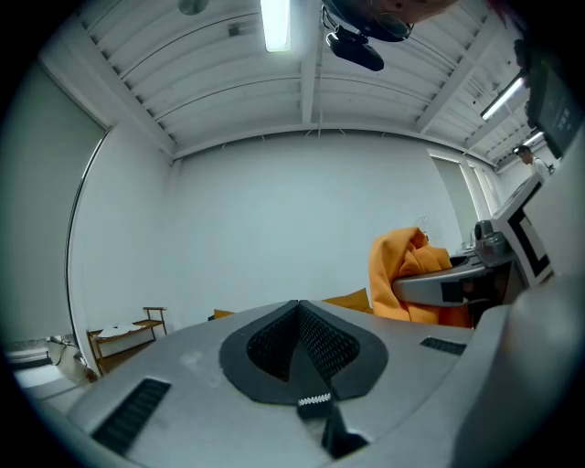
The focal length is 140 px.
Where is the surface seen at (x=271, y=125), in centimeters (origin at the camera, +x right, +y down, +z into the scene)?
(-28.0, -132.7, 142.2)

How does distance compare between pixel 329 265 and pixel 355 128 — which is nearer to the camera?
pixel 329 265

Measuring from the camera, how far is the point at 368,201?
1407 millimetres

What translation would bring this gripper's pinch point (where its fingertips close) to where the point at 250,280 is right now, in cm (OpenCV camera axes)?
(-42.1, 39.0, 114.5)

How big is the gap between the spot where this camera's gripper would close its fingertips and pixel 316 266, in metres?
1.212

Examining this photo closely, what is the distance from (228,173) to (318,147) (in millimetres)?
1156

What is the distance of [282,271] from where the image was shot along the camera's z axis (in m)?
1.269

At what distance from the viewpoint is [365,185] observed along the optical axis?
1.450 m

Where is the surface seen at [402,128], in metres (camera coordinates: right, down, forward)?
(1.638, -1.596, 1.448)

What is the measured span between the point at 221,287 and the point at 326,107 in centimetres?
240.1

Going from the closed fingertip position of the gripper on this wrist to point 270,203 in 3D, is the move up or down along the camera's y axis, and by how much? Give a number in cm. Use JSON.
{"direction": "up", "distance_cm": 37.5}

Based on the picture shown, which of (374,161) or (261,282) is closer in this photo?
(261,282)

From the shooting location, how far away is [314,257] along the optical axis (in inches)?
50.95

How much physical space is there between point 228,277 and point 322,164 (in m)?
1.614

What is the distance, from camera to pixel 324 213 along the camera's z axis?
4.543 feet

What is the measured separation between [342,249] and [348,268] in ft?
0.622

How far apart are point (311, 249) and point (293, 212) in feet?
1.341

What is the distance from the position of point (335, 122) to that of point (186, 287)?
8.677ft

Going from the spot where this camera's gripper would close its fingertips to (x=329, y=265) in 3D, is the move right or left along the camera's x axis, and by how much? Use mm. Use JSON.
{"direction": "right", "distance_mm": 331}

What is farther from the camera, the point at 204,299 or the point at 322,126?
the point at 322,126

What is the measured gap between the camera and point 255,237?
1.342m

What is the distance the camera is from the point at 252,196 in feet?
4.704

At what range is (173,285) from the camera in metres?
1.229

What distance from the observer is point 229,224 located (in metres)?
1.372

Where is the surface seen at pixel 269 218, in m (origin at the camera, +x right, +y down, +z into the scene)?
(-0.251, -0.163, 1.380)
